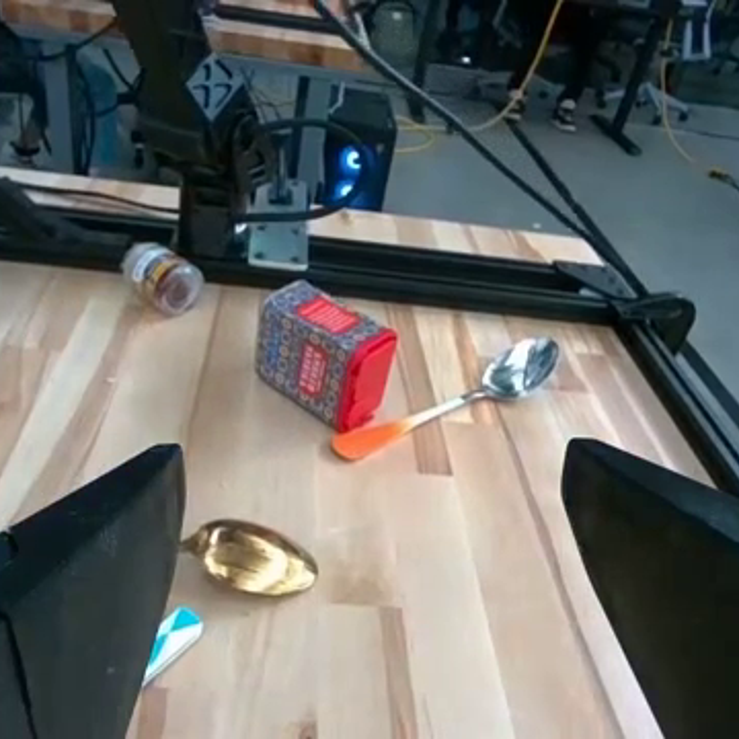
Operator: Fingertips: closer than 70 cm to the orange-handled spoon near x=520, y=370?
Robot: Yes
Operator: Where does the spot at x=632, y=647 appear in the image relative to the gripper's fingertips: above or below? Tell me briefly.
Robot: In the image, the spot at x=632, y=647 is below the gripper's fingertips.
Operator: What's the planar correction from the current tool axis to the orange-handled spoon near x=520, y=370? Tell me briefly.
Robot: Go 12.8 cm right and 11.6 cm down.
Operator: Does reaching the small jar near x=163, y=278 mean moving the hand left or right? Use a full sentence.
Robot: From the hand's current position, the small jar near x=163, y=278 is to the left.
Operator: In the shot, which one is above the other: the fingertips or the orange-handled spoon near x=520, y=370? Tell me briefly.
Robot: The orange-handled spoon near x=520, y=370 appears above the fingertips in the shot.
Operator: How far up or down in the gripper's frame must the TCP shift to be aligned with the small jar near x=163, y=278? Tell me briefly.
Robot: Shift 5.8 cm down.
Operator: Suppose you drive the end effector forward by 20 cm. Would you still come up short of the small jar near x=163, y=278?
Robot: Yes
